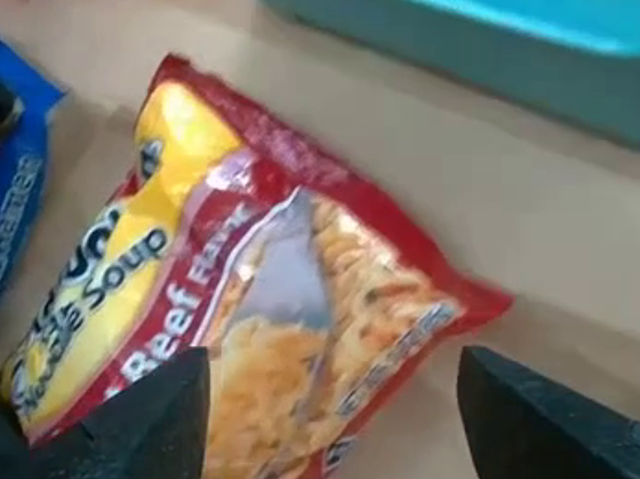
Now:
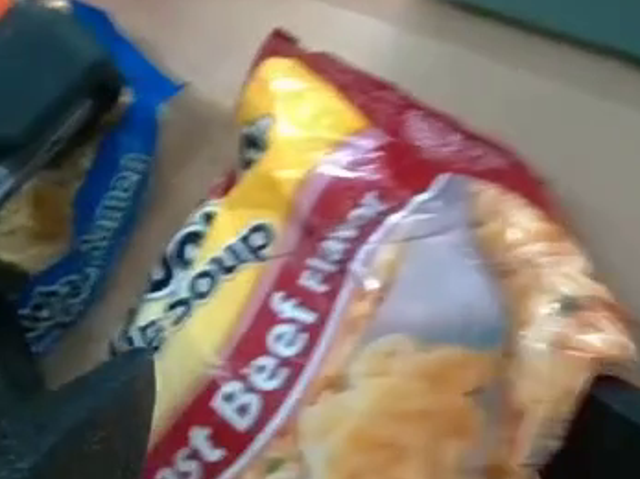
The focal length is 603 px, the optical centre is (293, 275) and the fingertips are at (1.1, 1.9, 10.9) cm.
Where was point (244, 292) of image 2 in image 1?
[146, 284]
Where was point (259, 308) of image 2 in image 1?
[158, 296]
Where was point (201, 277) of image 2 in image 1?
[113, 271]
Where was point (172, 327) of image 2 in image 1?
[90, 310]
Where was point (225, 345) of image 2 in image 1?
[133, 325]
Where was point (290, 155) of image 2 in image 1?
[180, 173]
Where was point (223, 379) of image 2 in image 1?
[131, 351]
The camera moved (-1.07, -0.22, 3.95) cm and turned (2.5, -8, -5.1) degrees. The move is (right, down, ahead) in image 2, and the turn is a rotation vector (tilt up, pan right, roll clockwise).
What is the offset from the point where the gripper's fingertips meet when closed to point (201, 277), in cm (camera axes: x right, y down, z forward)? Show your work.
In image 1: (113, 271)
Lens distortion: too large to triangulate
Depth ≈ 11.9 cm
Right of the camera = (x - centre x) · depth / focal length = (201 - 293) · 11.9 / 603 = -1.8 cm
Down from the camera = (y - centre y) · depth / focal length = (277 - 275) · 11.9 / 603 = 0.0 cm
Offset = (right, down, depth) - fingertips = (-1.8, 0.0, 11.9) - (1.1, 1.9, 10.9) = (-2.9, -1.9, 1.0) cm
Would closing now pinch that exact spot? no
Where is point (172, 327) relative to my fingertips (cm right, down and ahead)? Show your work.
In image 1: (90, 310)
Lens distortion: small
With the camera's turn undone = (90, 310) rotated by (-2.5, 8, 5.1) degrees = (176, 321)
Parallax in y = 321 - 327 = -6 px, too small to triangulate
Depth ≈ 11.9 cm
Right of the camera = (x - centre x) · depth / focal length = (172 - 293) · 11.9 / 603 = -2.4 cm
Down from the camera = (y - centre y) · depth / focal length = (327 - 275) · 11.9 / 603 = 1.0 cm
Offset = (right, down, depth) - fingertips = (-2.4, 1.0, 11.9) - (1.1, 1.9, 10.9) = (-3.5, -0.9, 1.0) cm
Would closing now pinch that exact spot? maybe
